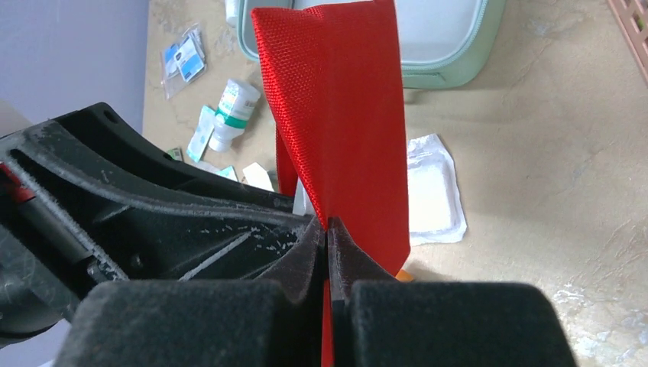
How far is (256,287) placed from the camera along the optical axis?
1.36 inches

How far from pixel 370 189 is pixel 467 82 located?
0.21 meters

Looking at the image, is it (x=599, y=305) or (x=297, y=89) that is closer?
(x=297, y=89)

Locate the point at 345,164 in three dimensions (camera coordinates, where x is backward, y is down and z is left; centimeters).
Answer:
(-14.1, -1.0, -0.6)

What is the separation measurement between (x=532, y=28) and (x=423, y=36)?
96 mm

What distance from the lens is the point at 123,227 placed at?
13.0 cm

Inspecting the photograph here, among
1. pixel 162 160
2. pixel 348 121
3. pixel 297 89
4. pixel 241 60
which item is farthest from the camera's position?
pixel 241 60

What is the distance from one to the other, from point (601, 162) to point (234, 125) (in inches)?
15.75

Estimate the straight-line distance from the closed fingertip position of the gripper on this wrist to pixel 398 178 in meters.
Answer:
0.06

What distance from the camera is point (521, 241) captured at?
0.31m

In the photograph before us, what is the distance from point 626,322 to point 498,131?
188 millimetres

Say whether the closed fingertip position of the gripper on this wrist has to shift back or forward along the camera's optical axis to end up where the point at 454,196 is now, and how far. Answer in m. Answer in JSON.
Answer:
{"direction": "forward", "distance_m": 0.180}

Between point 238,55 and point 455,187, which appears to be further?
point 238,55

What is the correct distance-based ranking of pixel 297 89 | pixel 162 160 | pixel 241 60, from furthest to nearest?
pixel 241 60
pixel 162 160
pixel 297 89

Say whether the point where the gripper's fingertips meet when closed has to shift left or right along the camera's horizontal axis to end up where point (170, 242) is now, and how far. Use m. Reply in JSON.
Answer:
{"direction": "left", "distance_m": 0.067}

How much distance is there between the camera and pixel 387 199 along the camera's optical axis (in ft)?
0.61

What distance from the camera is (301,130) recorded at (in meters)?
0.11

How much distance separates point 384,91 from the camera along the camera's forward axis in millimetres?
157

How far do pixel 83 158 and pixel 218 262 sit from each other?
66 millimetres

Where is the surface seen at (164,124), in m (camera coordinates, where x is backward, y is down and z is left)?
(-0.582, -0.114, 0.292)

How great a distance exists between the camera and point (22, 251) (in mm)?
112

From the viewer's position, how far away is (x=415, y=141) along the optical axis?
35.0 cm

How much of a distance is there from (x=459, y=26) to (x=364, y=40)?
233mm

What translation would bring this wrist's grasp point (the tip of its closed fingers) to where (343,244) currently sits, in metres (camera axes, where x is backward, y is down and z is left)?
(0.043, 0.002, -0.006)

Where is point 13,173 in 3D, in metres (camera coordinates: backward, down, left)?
(-0.110, -0.005, 0.106)

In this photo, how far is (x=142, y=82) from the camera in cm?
62.5
